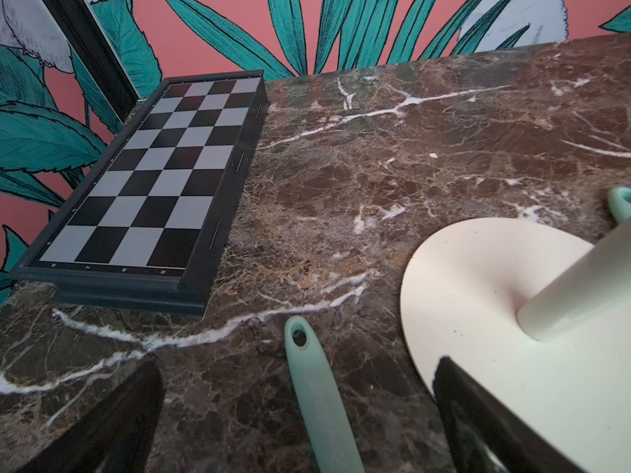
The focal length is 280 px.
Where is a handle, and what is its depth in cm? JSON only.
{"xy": [323, 413], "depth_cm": 13.5}
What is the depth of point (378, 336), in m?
0.163
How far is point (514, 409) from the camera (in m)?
0.131
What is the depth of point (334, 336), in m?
0.167
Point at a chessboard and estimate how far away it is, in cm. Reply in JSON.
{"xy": [141, 225], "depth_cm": 19.5}
